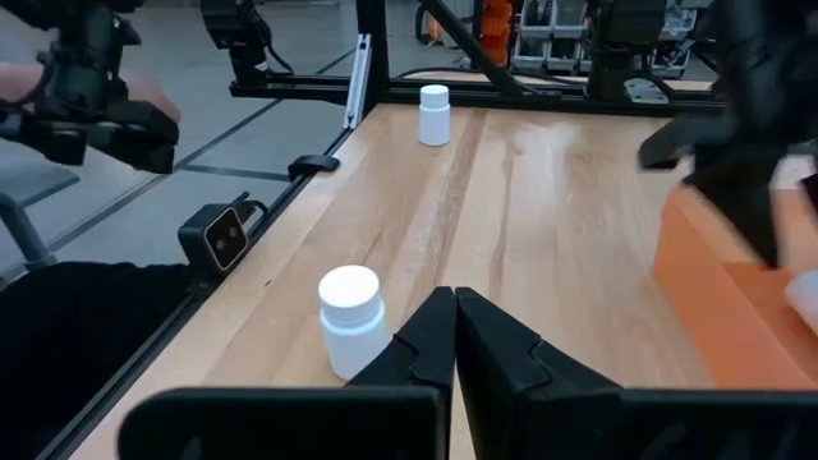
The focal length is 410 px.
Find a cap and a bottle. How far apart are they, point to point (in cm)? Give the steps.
Cap: pixel (350, 285), depth ≈ 24.1 cm
Bottle: pixel (353, 314), depth ≈ 23.5 cm
Offset across the image ≈ 1.6 cm
Depth offset = 24.1 - 23.5 = 0.6 cm
Distance = √(offset across the image² + depth offset²) = √(1.6² + 0.6²) = 1.7 cm
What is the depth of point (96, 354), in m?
0.501
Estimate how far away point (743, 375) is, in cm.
23.1
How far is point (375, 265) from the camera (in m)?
0.360
